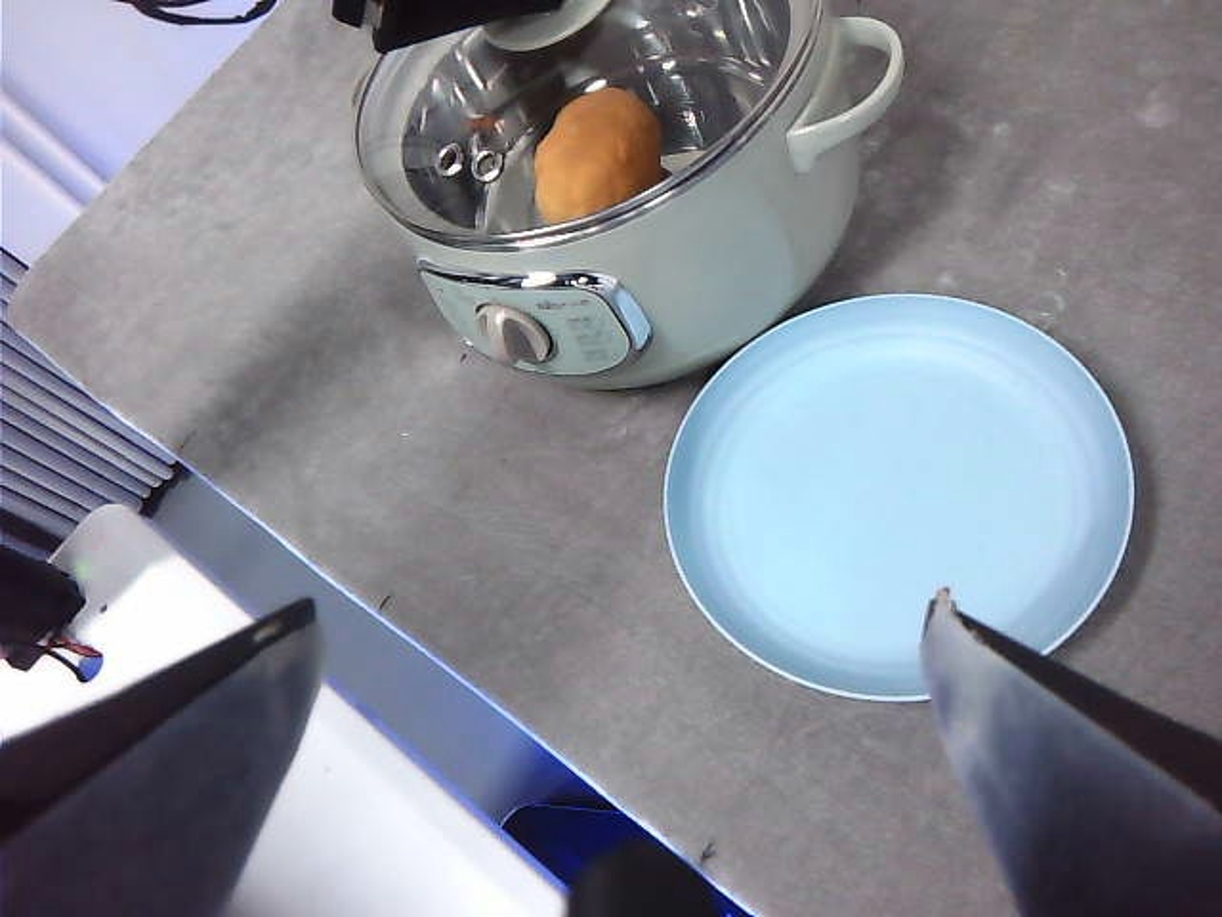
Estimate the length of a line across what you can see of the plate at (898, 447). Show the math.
True size ≈ 19.8 cm
Edges: (682, 576), (1114, 410)
Size in the image = √((1114 - 682)² + (576 - 410)²) = 463 px
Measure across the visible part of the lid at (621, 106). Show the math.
True size ≈ 21.5 cm
Edges: (365, 174), (805, 58)
Size in the image = √((805 - 365)² + (174 - 58)²) = 455 px
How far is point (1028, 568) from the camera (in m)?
0.37
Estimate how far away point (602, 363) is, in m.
0.42
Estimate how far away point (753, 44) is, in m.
0.45
